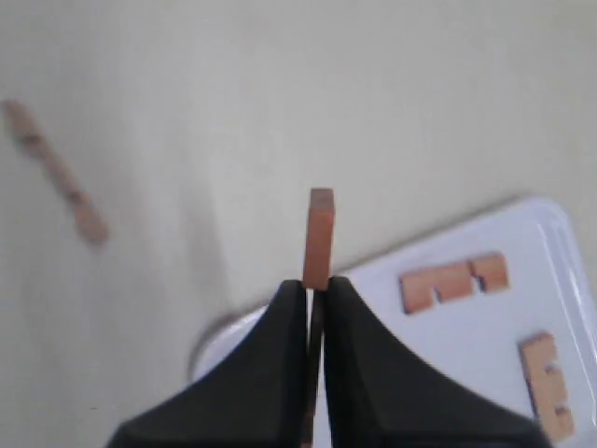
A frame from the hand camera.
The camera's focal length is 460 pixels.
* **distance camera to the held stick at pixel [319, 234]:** 4.4 in.
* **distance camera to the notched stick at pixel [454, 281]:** 11.8 in.
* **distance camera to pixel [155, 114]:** 9.6 in.
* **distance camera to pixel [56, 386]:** 8.9 in.
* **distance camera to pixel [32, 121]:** 8.9 in.
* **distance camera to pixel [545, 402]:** 12.5 in.
